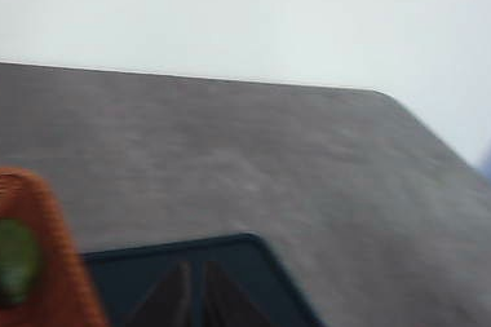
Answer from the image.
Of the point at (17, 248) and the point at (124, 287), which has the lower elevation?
the point at (124, 287)
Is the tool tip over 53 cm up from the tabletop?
no
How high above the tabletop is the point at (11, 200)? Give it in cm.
approx. 3.9 cm
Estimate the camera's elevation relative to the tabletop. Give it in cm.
approx. 43.9 cm
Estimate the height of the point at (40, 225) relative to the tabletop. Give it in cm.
approx. 5.1 cm
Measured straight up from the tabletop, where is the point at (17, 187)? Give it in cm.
approx. 5.2 cm
